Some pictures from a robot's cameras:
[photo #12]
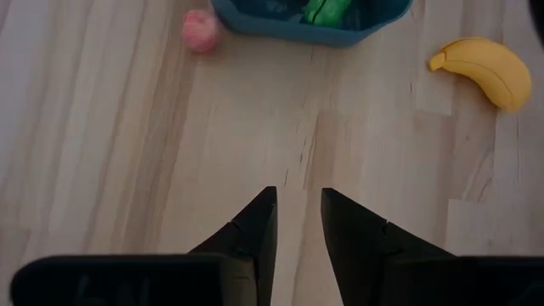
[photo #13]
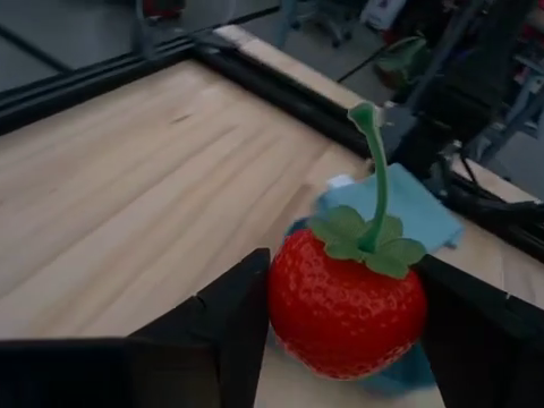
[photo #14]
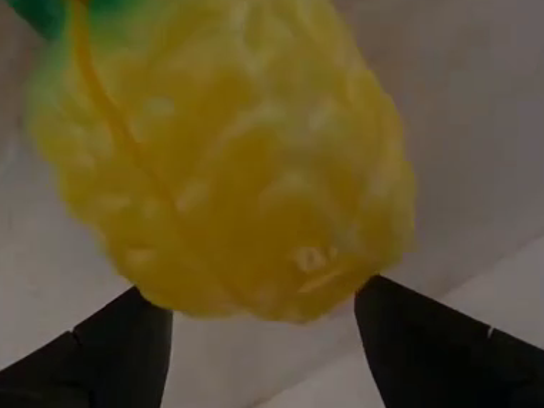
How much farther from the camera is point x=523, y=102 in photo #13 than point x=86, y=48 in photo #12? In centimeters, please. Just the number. 184.8
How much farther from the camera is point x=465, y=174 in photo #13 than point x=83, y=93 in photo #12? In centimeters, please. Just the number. 38.2
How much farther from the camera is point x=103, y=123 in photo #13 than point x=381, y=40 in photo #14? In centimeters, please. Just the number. 31.4
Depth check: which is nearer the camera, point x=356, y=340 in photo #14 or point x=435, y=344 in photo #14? point x=435, y=344 in photo #14
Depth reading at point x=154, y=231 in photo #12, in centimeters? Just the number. 21.3
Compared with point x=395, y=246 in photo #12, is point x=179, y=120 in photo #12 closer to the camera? Nope
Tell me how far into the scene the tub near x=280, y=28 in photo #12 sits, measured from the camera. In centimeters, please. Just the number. 21.3
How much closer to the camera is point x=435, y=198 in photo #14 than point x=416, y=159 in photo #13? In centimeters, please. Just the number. 37.9
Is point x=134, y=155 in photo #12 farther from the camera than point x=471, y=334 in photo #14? Yep
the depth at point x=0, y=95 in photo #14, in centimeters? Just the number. 8.5
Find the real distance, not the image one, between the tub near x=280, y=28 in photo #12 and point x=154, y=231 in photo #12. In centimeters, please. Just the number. 18.6
